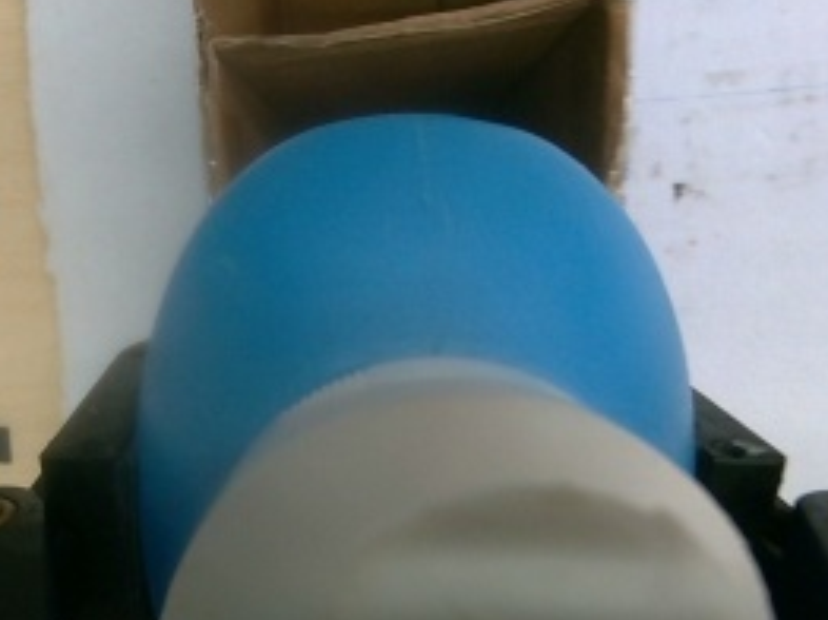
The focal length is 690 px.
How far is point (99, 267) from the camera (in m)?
0.35
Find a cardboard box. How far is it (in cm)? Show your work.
Position in the image: (323, 52)
Edge pixels: (203, 85), (624, 85)
Size in pixels = 624 − 203 = 421 px
Actual size ≈ 9.7 cm
Distance = focal length × actual size ÷ size in pixels = 690 × 9.7 ÷ 421 = 15.9 cm
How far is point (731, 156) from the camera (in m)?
0.30
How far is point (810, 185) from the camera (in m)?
0.30
